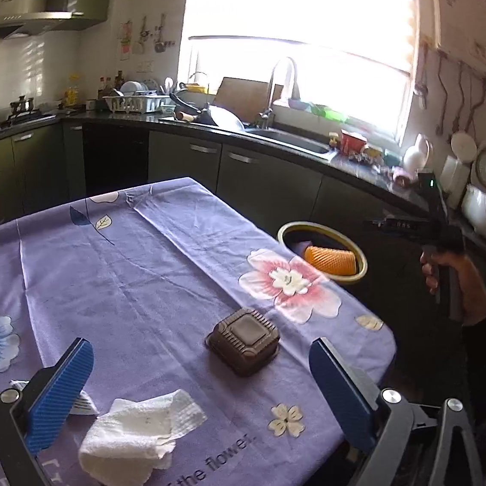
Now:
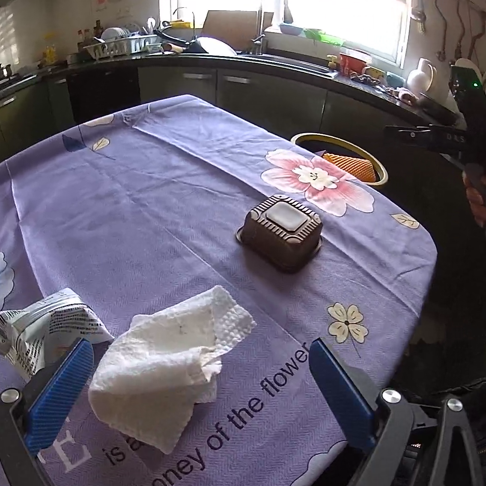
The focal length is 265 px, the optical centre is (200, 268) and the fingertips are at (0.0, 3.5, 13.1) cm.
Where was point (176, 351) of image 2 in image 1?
[142, 435]
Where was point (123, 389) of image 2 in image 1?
[103, 454]
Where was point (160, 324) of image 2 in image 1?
[133, 414]
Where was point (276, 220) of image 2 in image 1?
[238, 334]
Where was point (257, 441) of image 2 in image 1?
out of view
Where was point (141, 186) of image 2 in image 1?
[133, 279]
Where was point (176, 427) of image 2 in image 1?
[137, 483]
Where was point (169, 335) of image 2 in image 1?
[138, 422]
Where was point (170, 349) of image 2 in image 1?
[138, 432]
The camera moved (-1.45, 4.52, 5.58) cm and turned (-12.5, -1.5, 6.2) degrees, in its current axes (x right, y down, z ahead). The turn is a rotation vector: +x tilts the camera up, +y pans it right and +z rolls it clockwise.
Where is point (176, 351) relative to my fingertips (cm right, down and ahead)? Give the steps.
Same point in image 1: (142, 435)
Lens distortion: too large to triangulate
Depth by eye ≈ 13.3 cm
Right of the camera = (x - centre x) · depth / focal length = (176 - 200) · 13.3 / 265 = -1.2 cm
Down from the camera = (y - centre y) · depth / focal length = (351 - 268) · 13.3 / 265 = 4.2 cm
From the fingertips = (right, down, depth) - fingertips = (-1.2, 4.2, 13.3) - (0.0, 3.5, 13.1) = (-1.2, 0.7, 0.2) cm
If I closed now, would that point be between the fingertips? yes
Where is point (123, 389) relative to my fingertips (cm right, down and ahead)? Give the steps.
Same point in image 1: (103, 454)
Lens distortion: too large to triangulate
Depth by eye ≈ 11.3 cm
Right of the camera ≈ -3.6 cm
Down from the camera ≈ 5.8 cm
From the fingertips = (right, down, depth) - fingertips = (-3.6, 5.8, 11.3) - (0.0, 3.5, 13.1) = (-3.6, 2.3, -1.8) cm
If I closed now, would that point be between the fingertips? maybe
